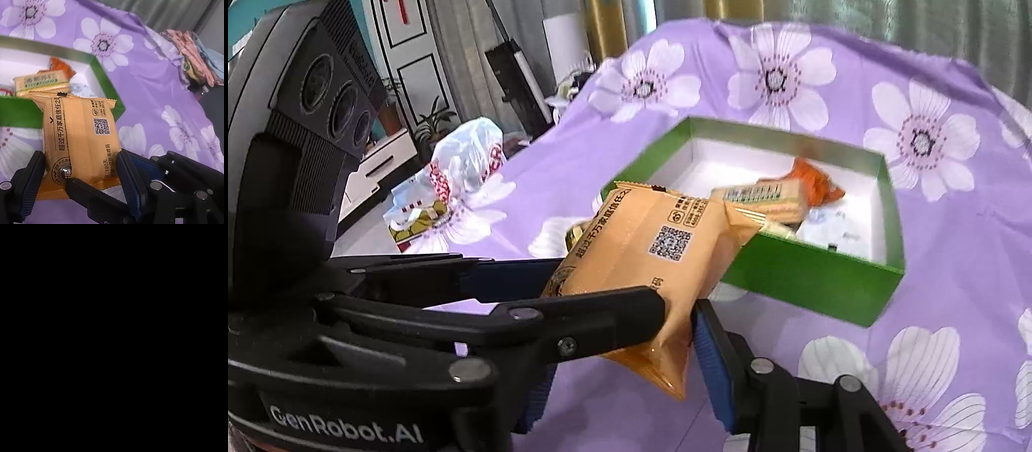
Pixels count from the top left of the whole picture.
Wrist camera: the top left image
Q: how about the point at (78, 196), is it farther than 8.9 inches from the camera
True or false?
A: False
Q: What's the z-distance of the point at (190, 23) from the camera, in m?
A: Around 1.201 metres
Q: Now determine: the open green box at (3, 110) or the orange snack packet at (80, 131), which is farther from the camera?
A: The open green box
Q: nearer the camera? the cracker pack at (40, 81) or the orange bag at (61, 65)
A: The cracker pack
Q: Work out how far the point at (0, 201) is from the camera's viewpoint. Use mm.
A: Around 55 millimetres
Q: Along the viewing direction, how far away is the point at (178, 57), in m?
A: Around 0.742 metres
